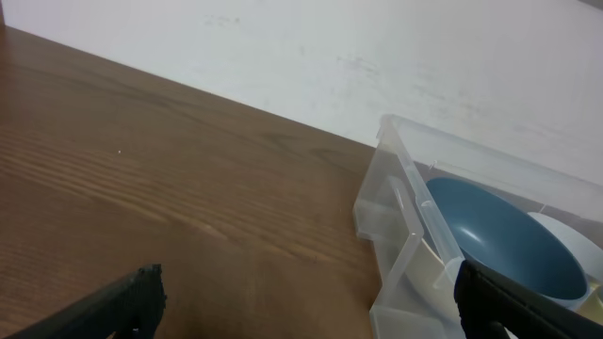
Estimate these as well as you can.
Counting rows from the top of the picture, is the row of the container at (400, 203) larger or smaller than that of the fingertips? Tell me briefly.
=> The row number is smaller for the container at (400, 203).
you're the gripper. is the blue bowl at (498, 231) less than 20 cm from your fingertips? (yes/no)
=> No.
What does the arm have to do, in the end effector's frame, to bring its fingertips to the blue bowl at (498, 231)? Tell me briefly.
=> Shift 23.6 cm right, 15.6 cm down and 22.7 cm forward.
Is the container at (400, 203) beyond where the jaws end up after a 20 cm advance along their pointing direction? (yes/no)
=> No.
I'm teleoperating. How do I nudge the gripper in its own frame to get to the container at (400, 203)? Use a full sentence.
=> The gripper should go 8.7 cm right, 7.5 cm down and 16.3 cm forward.
